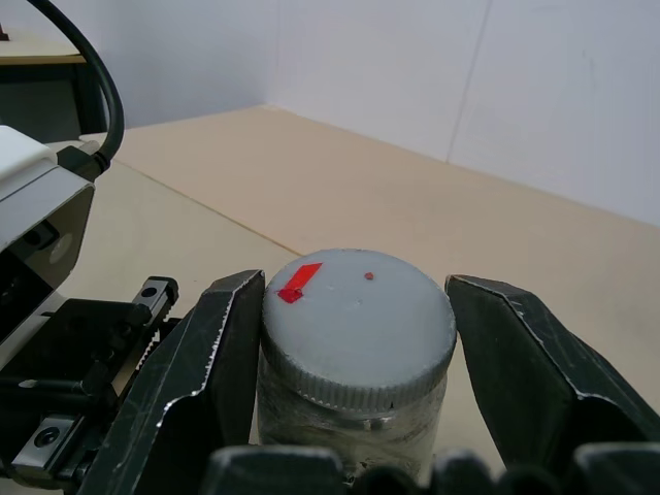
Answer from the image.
depth from camera for the grey ribbed lid
Give it in cm.

8.3

How about the grey ribbed lid, does it exceed 1.9 centimeters across?

Yep

